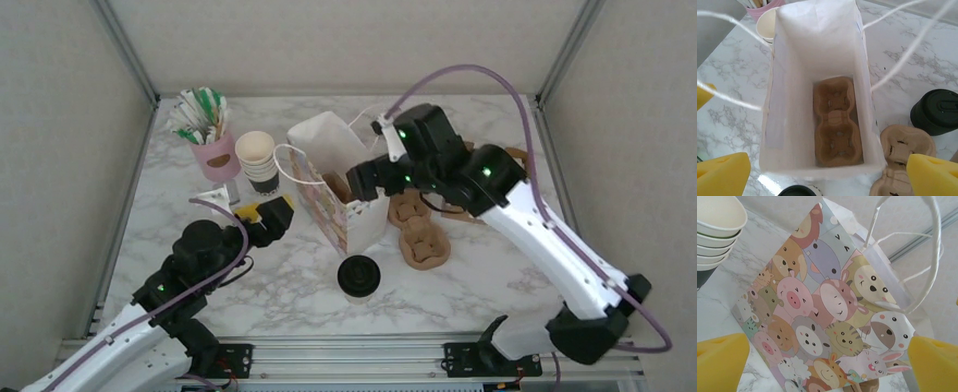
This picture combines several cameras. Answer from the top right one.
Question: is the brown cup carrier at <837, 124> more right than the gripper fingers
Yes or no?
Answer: yes

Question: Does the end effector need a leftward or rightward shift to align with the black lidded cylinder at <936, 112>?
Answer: right

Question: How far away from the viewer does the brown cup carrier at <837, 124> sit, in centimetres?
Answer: 37.4 cm

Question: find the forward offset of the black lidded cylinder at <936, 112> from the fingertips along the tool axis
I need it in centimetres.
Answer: 20.7 cm

